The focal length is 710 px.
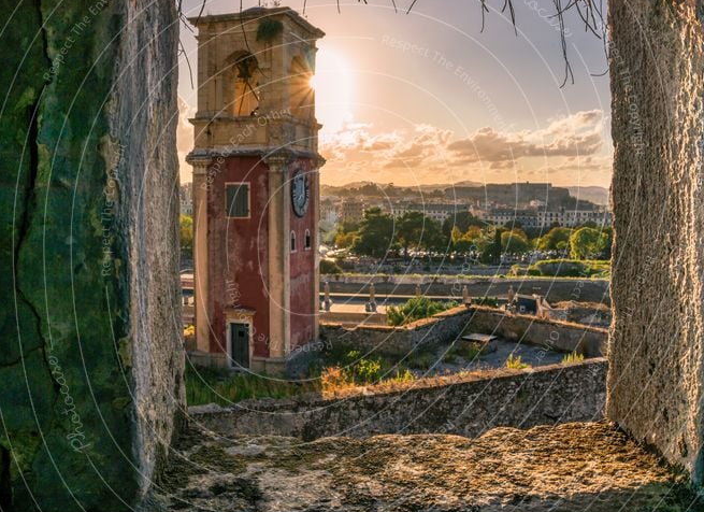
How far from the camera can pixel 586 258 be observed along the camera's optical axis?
39.0 meters

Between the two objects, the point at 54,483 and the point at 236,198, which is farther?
the point at 236,198

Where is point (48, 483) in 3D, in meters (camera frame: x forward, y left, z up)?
(1.92, 0.83, -0.63)

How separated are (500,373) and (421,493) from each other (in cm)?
786

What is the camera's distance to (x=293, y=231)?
17.4m

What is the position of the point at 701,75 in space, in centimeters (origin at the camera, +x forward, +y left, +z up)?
(203, -97, 50)

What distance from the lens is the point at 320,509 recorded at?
6.65ft

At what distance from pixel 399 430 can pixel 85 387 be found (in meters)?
6.92

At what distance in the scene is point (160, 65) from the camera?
2276mm

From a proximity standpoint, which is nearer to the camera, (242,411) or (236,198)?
(242,411)

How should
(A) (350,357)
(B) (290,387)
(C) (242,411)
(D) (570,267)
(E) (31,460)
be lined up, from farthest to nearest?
1. (D) (570,267)
2. (A) (350,357)
3. (B) (290,387)
4. (C) (242,411)
5. (E) (31,460)

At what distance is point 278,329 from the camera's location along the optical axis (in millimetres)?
16951

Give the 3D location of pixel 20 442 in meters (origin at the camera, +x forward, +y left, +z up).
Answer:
(1.91, 0.90, -0.51)

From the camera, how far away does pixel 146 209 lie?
2.07 meters

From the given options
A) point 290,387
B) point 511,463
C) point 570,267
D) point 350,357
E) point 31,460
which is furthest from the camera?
point 570,267

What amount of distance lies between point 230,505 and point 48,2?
4.87 feet

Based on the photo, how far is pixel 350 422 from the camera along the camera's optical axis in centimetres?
827

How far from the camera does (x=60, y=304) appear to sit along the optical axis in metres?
1.88

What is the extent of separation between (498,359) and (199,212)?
7.89 meters

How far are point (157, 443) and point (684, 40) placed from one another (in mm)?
1948

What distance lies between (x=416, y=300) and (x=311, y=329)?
6.87 meters

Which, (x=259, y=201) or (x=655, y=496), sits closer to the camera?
(x=655, y=496)

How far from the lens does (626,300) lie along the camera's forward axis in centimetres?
252
